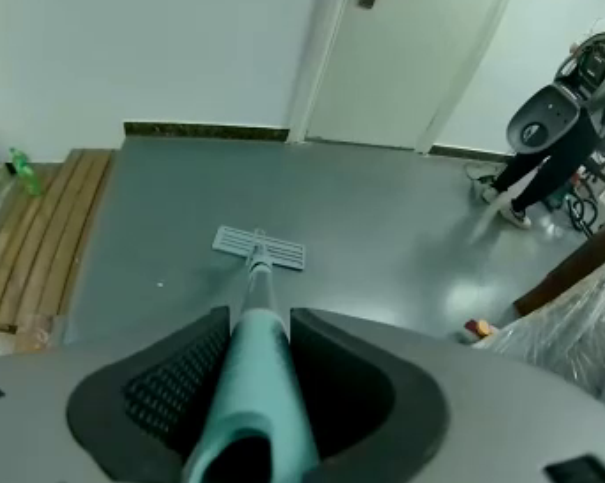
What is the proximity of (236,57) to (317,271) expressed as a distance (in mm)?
1117

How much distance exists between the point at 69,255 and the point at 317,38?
1609 mm

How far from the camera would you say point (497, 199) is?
1903 millimetres

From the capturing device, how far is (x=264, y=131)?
153.2 cm

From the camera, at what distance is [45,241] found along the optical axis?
36.68 inches

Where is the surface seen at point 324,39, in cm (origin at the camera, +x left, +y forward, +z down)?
(-14.9, 113.3, -101.8)

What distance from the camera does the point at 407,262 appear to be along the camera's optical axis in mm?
1365

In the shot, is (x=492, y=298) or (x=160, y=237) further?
(x=492, y=298)

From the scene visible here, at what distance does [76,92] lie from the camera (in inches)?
38.11

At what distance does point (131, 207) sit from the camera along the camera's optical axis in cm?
105.5

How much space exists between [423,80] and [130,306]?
2028 millimetres

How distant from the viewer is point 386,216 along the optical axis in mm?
1509

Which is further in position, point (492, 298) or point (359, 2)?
point (492, 298)

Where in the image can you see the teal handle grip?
(250, 437)

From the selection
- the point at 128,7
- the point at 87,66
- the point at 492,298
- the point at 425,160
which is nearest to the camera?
the point at 128,7

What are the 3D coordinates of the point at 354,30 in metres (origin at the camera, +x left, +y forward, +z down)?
(-0.321, 1.144, -1.086)

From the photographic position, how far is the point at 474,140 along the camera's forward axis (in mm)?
2135

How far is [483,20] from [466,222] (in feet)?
4.317
